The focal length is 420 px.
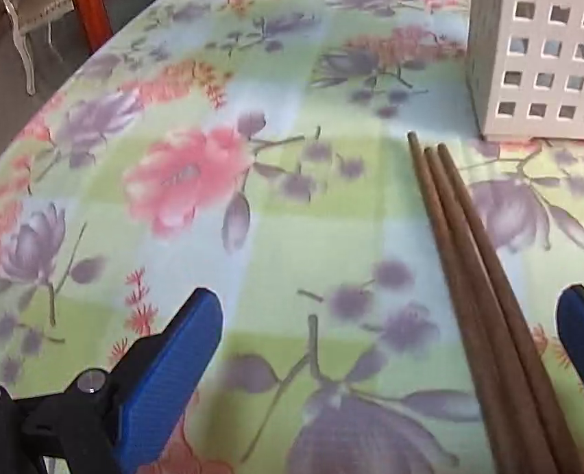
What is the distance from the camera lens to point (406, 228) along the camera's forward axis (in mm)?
177

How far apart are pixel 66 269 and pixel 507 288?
0.663ft

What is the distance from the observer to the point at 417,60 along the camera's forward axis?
0.266m

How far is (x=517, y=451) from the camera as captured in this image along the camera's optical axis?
0.363 ft

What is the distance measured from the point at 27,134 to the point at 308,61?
0.775ft

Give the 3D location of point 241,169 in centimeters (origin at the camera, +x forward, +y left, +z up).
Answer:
(21.8, 2.7, 3.4)

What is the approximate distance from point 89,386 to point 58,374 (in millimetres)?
103

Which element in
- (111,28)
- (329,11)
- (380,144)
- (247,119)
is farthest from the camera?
(111,28)

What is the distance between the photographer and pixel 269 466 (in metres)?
0.127

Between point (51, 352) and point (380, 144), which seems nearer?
point (51, 352)

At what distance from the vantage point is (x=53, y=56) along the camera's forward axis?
2.398 m

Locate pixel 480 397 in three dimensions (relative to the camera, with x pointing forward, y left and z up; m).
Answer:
(0.127, -0.060, -0.057)

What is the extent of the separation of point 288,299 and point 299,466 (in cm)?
6.5

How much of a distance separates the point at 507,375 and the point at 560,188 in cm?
10.5

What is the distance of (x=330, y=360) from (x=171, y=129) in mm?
177

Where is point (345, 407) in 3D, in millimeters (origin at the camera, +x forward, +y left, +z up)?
(135, -16, -59)

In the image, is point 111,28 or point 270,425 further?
point 111,28

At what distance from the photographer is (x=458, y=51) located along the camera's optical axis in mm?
270

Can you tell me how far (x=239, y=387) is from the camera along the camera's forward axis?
146 mm

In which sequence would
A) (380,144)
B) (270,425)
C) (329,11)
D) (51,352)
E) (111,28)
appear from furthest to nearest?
(111,28)
(329,11)
(380,144)
(51,352)
(270,425)

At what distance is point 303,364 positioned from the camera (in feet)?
0.486

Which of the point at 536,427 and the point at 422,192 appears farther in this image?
the point at 422,192

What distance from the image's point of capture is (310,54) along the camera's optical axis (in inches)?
11.43
